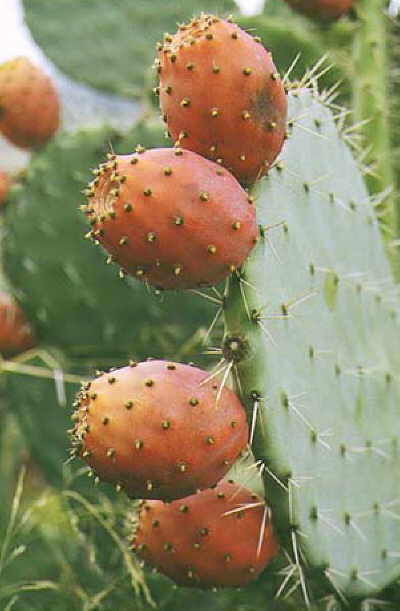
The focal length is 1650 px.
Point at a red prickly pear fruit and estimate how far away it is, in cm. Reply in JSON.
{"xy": [158, 429], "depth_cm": 68.9}
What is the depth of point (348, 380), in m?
0.844
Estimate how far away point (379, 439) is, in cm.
86.7
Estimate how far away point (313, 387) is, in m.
0.796
